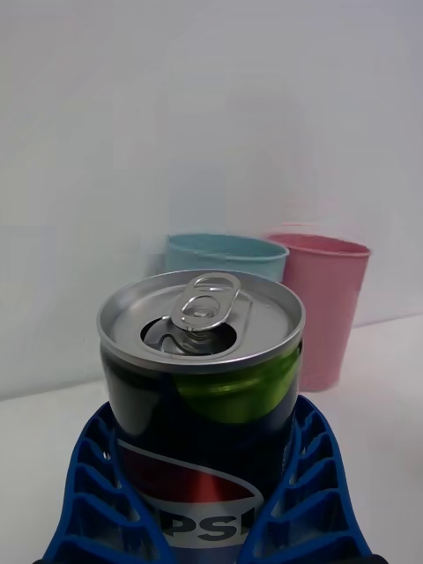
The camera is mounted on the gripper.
Q1. Need depth of the point at column 368, row 23 from the camera. I need it in cm. Roughly is fine.
A1. Roughly 56 centimetres

Q2. Work out how far the point at column 289, row 19 is from the point at column 368, row 23. I need it in cm. Roughly is fine.
A2. Roughly 16 centimetres

Q3. The point at column 361, row 441 to the point at column 60, row 201, how far (cm)? Roughly is fine.
A3. Roughly 49 centimetres

Q4. Compare the depth of the point at column 289, row 19 and the point at column 32, row 467; which is closer to the camera?
A4. The point at column 32, row 467

